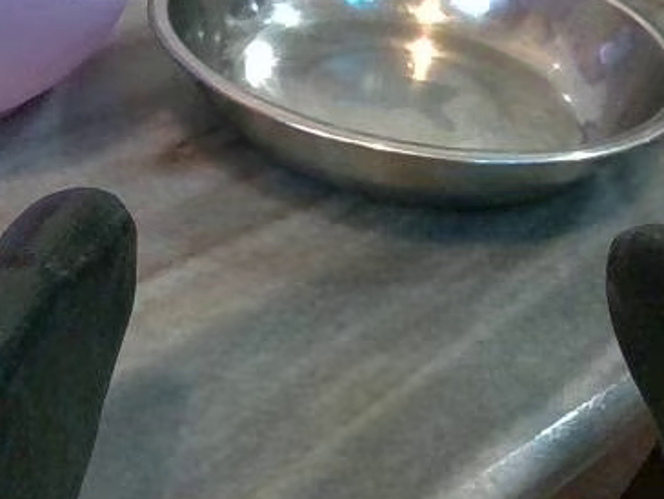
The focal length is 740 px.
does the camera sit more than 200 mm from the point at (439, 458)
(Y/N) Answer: N.
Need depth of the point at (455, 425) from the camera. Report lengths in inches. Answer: About 5.9 in.
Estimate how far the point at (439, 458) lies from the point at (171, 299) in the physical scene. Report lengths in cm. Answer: About 6.5 cm.
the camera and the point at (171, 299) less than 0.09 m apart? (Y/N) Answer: N.
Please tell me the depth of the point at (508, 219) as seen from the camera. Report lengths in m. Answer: About 0.201 m.
